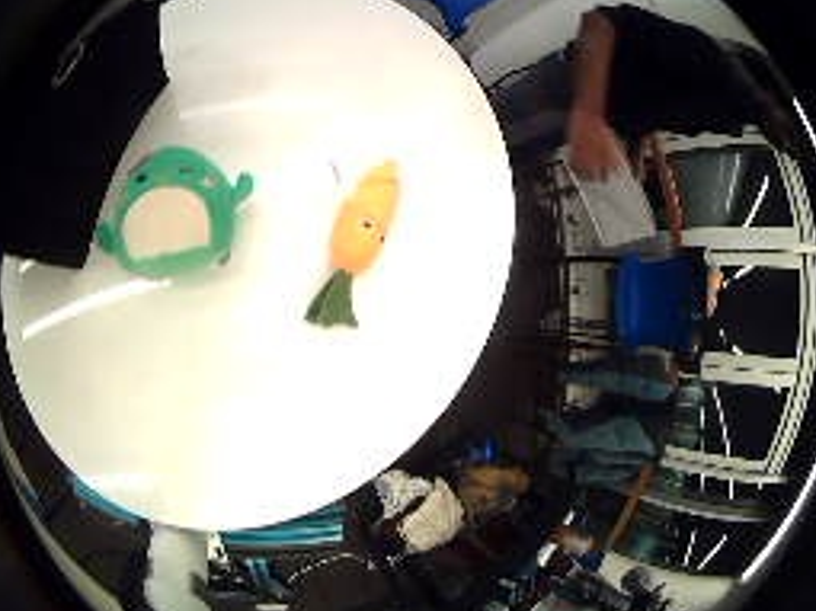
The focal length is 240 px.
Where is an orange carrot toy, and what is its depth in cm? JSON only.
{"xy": [360, 225], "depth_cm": 24.2}
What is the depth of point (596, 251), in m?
1.78
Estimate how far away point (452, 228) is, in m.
0.38
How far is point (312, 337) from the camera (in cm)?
27.2
